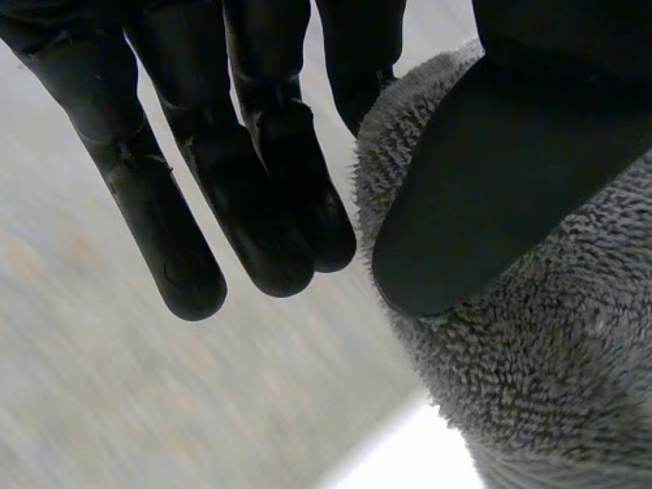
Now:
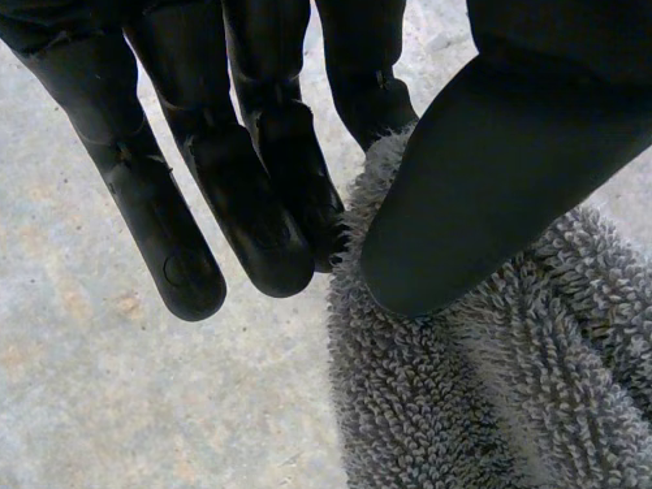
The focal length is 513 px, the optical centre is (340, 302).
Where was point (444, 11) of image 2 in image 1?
out of view
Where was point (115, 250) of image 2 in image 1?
[50, 199]
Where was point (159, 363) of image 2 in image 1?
[128, 308]
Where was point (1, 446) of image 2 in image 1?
out of view
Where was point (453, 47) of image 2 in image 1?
out of view
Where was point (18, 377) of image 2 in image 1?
out of view
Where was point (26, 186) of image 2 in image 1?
out of view
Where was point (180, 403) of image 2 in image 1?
[159, 344]
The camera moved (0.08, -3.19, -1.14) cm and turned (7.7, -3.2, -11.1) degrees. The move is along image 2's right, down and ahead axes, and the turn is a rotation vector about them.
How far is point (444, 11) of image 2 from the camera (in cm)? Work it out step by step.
In image 1: out of view, so can't triangulate
Depth ≈ 76.8 cm
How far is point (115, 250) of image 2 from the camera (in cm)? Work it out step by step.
In image 1: (50, 199)
Lens distortion: small
With the camera's turn undone = (50, 199) rotated by (-7.7, 3.2, 11.1) degrees = (110, 223)
Shift in y = 223 - 250 = -27 px
Pixels from centre = 223 - 302 = -79 px
Depth = (focal length × move down - pixels from centre × move ahead) / shift = (513 × (-3.19) - (-79) × (-1.14)) / (-27) = (-1636.47 - 90.06) / (-27) = -1726.53 / (-27) = 63.9 cm
